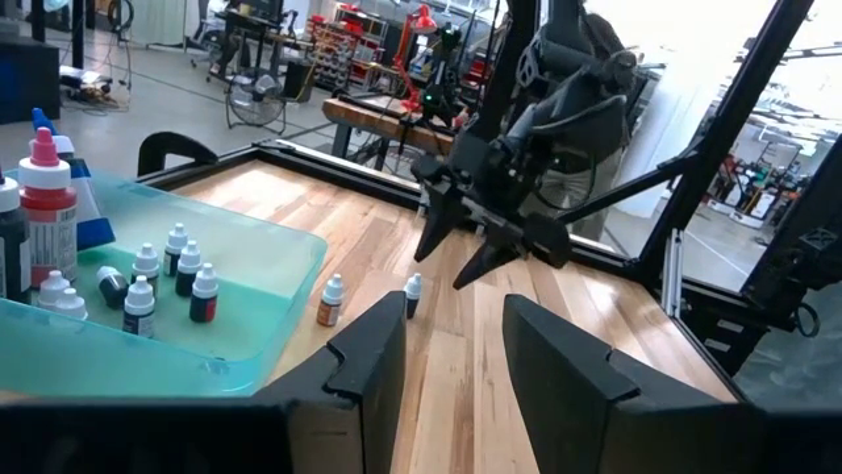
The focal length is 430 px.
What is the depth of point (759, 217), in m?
3.799
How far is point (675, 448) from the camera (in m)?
0.047
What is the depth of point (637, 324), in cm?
59.2
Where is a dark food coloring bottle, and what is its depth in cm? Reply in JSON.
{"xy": [176, 238], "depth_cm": 36.7}
